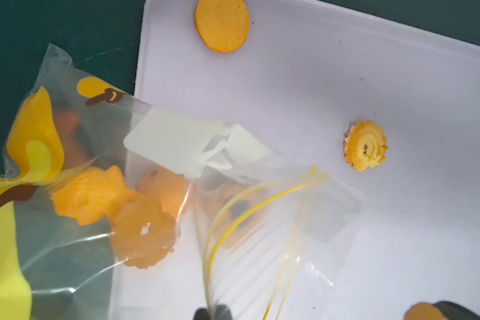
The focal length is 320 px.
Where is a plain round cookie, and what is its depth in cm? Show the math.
Location: (222, 14)
Endpoints: (195, 25), (248, 14)
Span in the image = sqrt((248 - 195)**2 + (25 - 14)**2) = 54 px
Actual span ~ 4.0 cm
Depth = focal length * actual span / span in the image = 320 * 4.0 / 54 = 23.7 cm
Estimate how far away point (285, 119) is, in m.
0.253
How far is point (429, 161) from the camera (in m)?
0.290
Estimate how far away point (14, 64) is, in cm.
20.7
